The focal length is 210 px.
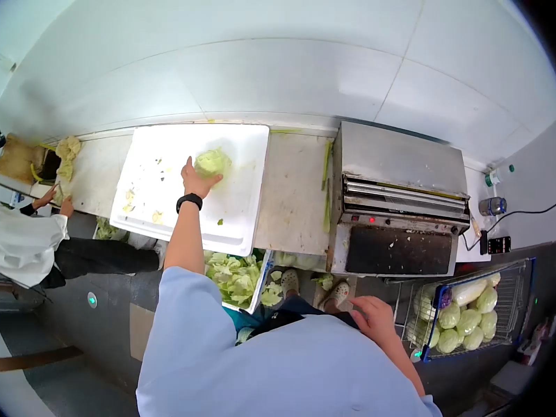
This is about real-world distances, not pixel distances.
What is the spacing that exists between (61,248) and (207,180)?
809 millimetres

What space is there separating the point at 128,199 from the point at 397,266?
98.3 cm

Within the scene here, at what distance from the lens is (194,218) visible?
493 millimetres

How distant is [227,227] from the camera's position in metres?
0.68

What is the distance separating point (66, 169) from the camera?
78.1 centimetres

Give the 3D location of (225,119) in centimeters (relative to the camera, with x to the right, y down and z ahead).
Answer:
(-19.0, -32.9, 72.7)

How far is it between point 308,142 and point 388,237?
434mm

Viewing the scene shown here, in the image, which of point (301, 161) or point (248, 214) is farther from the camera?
point (301, 161)

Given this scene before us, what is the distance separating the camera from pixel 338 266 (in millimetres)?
572

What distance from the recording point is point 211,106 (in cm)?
66.3

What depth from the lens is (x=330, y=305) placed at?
123.9 cm

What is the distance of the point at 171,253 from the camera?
40.3cm

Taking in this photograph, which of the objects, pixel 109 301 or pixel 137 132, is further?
pixel 109 301

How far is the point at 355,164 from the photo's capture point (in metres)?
0.55

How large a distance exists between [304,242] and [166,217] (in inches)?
19.62

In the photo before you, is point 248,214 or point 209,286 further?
point 248,214

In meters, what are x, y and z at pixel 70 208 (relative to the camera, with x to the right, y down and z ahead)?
(-1.061, 0.009, 0.710)

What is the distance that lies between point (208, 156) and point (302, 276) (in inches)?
43.11

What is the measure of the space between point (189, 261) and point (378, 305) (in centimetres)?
41.1

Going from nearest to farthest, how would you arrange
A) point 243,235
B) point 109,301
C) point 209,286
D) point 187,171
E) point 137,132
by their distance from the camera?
point 209,286
point 187,171
point 243,235
point 137,132
point 109,301

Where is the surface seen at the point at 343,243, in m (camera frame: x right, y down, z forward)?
(0.184, 0.097, 0.576)

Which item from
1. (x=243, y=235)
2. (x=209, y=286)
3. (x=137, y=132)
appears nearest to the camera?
(x=209, y=286)

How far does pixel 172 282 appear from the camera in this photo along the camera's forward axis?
1.024ft
